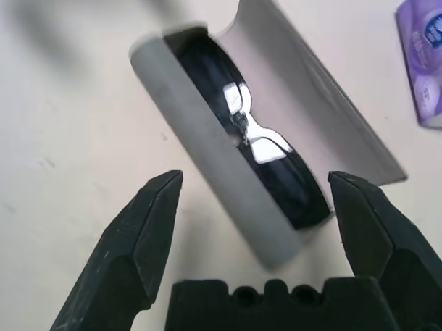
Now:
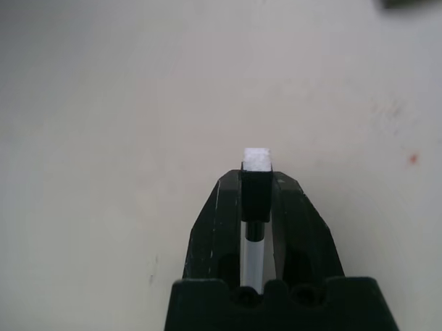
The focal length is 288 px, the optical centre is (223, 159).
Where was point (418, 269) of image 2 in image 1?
out of view
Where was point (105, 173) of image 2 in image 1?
out of view
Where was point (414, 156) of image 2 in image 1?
out of view
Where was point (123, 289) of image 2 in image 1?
out of view
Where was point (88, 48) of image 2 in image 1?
out of view
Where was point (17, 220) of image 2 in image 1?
out of view
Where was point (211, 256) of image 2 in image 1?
on the gripper
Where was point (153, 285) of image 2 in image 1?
out of view
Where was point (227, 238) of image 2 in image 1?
on the gripper
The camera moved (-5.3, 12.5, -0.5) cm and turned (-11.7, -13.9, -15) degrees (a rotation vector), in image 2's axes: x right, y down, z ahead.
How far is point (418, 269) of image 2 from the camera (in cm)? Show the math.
Match in image 1: out of view, so can't triangulate
Depth ≈ 17.1 cm
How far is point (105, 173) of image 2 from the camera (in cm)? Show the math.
Match in image 1: out of view, so can't triangulate
Depth ≈ 16.8 cm
